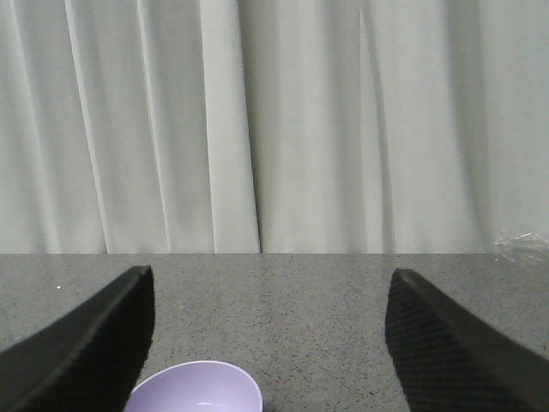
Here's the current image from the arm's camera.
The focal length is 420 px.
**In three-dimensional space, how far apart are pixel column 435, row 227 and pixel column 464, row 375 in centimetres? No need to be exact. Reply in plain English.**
I'd say 76 centimetres.

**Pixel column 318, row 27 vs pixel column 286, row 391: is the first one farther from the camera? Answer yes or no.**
yes

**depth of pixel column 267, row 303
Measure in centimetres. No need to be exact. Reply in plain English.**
Depth: 67 centimetres.

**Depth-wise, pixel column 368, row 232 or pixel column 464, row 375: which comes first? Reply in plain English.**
Pixel column 464, row 375 is in front.

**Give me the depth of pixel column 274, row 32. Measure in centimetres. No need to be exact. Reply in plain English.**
I'd say 76 centimetres.

